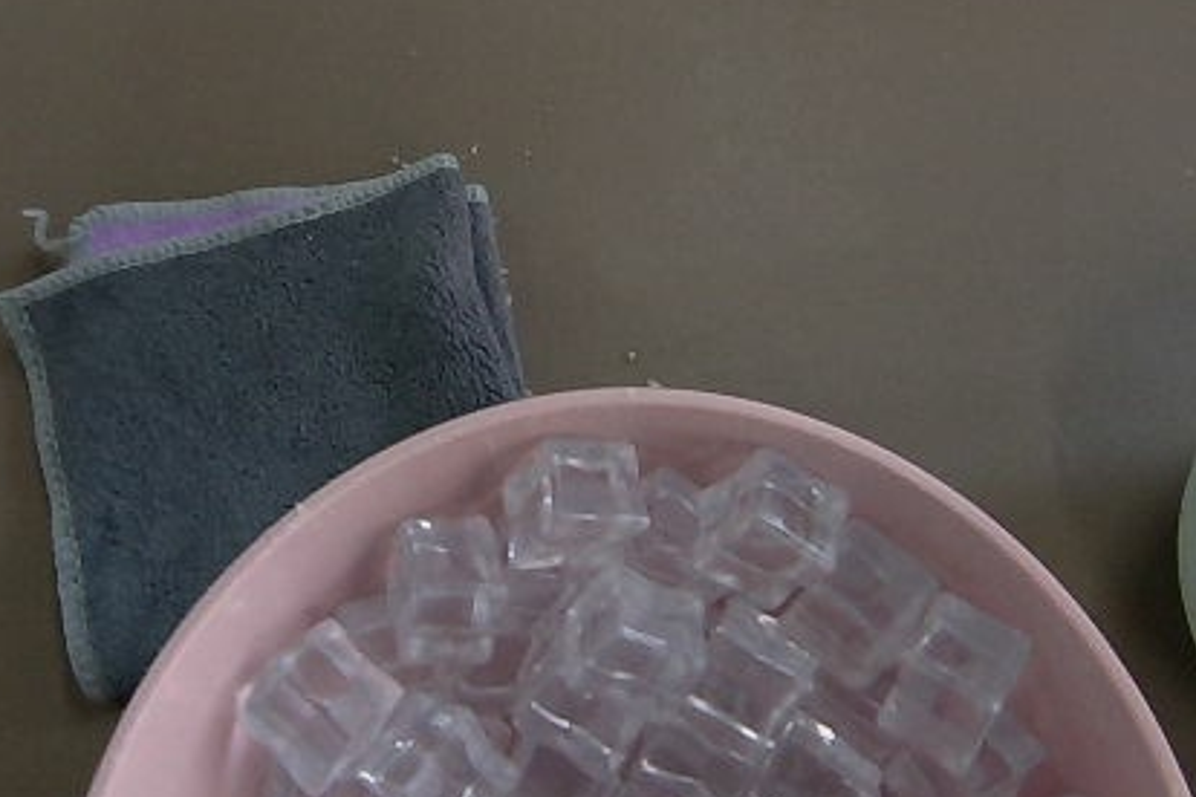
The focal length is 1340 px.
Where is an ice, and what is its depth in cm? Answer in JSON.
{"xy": [319, 703], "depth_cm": 27.8}
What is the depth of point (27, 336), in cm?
35.7
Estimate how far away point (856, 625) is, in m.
0.27
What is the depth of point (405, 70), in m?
0.40
